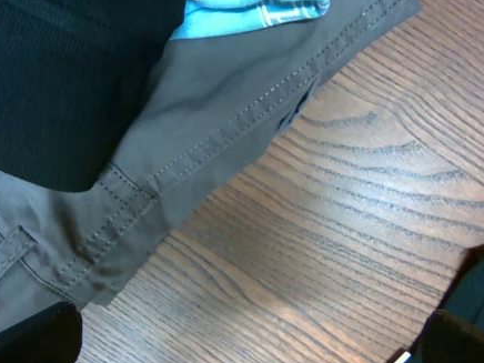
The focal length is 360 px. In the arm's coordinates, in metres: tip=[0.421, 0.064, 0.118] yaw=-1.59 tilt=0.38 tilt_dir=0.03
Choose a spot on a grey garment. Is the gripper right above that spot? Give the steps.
Grey garment: pixel (12, 245)
Spot straight below the gripper: (257, 236)
Offset right in the image ≈ -0.101 m
Offset up in the image ≈ 0.008 m (measured parallel to the ground, though from here the point appears below the landing spot)
Image right, in the arm's axes = (cos(yaw), sin(yaw)) = (cos(-1.59), sin(-1.59)) = (-0.019, -1.000)
Image up, in the arm's axes = (-sin(yaw), cos(yaw)) = (1.000, -0.019)
Move = offset right · image right + offset up · image up = -0.101 · (-0.019, -1.000) + 0.008 · (1.000, -0.019) = (0.010, 0.101) m
New position = tip + move = (0.421, 0.064) + (0.010, 0.101) = (0.431, 0.165) m
Distance to move = √(0.010² + 0.101²) = 0.101 m
Lined up (within 0.02 m)? 0.101 ≥ 0.02, so no
